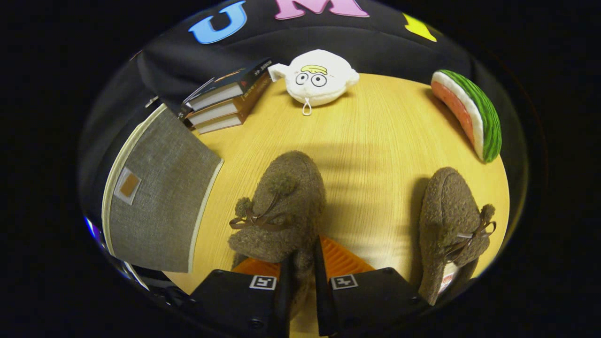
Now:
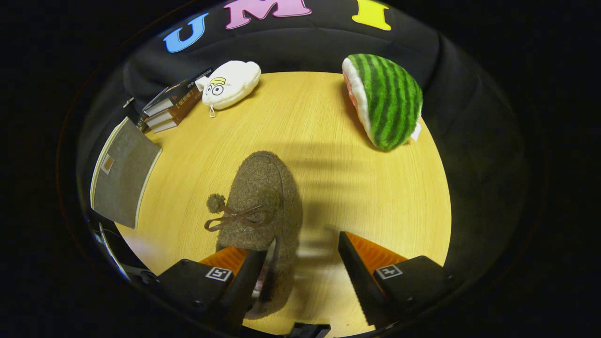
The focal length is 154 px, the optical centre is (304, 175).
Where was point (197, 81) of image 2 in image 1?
[271, 69]
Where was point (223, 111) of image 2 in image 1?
[319, 108]
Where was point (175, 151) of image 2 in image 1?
[255, 157]
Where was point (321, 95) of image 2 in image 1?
[421, 104]
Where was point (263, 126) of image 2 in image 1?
[393, 132]
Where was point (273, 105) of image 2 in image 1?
[386, 109]
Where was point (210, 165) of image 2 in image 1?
[345, 178]
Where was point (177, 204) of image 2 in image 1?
hidden
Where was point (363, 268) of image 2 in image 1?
on the gripper
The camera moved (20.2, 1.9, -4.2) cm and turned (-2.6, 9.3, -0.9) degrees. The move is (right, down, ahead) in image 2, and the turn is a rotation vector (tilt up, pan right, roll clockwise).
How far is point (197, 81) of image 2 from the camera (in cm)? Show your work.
Match in image 1: (271, 69)
Lens distortion: too large to triangulate
Estimated depth ≈ 28.2 cm
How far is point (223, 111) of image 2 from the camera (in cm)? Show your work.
Match in image 1: (319, 108)
Lens distortion: too large to triangulate
Estimated depth ≈ 34.0 cm
